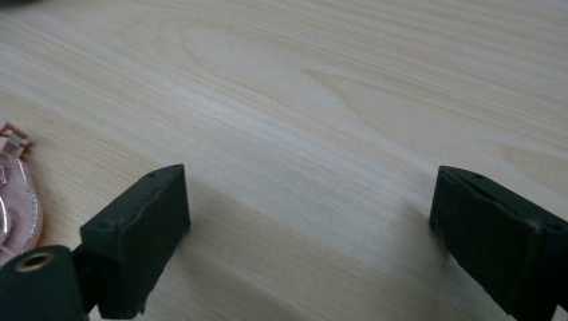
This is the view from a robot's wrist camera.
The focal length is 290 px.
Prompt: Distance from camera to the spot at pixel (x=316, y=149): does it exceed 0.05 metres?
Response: Yes.

